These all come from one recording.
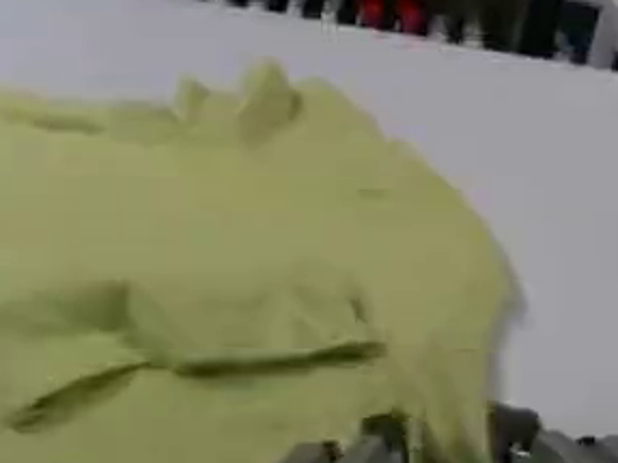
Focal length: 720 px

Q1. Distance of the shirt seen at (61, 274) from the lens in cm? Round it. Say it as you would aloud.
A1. thirty-five centimetres

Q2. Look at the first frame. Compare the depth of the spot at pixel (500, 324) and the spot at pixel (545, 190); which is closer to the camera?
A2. the spot at pixel (500, 324)

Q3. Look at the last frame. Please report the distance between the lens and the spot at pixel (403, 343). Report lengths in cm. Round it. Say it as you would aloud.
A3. thirty-one centimetres

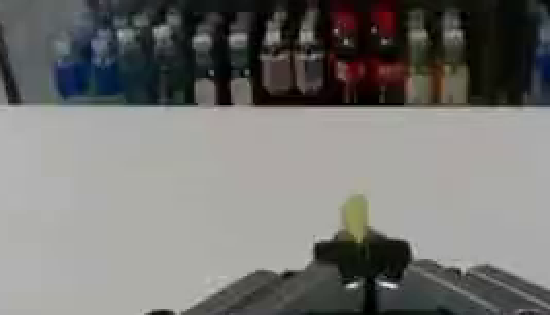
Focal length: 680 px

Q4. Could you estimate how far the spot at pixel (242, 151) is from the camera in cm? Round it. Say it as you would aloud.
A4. fifty-five centimetres

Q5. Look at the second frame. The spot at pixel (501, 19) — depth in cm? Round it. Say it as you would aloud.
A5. one hundred fifteen centimetres

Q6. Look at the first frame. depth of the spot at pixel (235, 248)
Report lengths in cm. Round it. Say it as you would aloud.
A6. thirty-seven centimetres

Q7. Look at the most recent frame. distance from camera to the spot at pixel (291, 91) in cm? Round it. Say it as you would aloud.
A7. one hundred thirty-seven centimetres

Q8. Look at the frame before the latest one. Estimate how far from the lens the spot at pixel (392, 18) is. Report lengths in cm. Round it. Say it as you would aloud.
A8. one hundred forty-one centimetres

